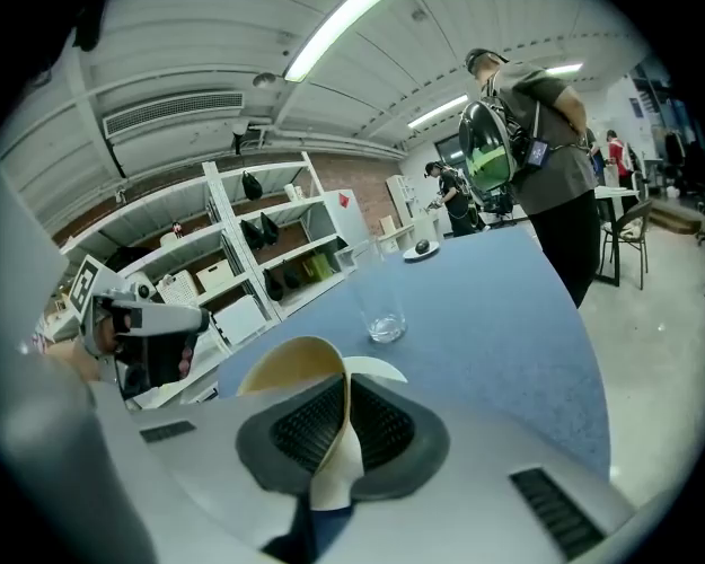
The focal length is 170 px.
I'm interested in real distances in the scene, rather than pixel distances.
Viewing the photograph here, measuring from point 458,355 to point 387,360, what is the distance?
81 millimetres

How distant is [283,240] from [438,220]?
403.8 centimetres

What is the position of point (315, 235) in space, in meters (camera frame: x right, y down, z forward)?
(-0.474, -0.599, 2.101)

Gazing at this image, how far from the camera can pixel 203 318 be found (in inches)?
5.41

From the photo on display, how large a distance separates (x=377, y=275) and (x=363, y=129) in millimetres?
3898

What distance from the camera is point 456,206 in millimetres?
2165

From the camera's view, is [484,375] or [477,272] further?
[477,272]

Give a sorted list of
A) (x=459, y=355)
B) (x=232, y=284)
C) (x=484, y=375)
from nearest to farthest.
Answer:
(x=484, y=375) < (x=459, y=355) < (x=232, y=284)

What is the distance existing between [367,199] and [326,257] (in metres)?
1.827

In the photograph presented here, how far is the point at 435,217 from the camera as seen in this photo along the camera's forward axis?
4.075 m

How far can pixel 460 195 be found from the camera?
6.783 feet

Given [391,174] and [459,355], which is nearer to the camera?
[459,355]

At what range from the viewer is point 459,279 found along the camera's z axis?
0.300 m

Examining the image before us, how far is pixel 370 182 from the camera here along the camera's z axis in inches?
129.57

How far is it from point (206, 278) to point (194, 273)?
0.641 metres

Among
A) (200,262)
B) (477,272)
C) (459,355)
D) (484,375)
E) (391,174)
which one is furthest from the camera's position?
(391,174)

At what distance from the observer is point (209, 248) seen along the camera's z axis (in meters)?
1.299

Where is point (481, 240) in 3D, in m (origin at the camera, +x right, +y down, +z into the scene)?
(0.390, -0.127, 0.440)

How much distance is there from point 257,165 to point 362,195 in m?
1.915

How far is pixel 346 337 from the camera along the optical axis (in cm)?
27.7

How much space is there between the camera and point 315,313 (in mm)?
444

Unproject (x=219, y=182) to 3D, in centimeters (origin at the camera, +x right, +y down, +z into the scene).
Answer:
(-102.0, -77.7, 100.2)

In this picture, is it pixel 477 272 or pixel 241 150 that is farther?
pixel 241 150
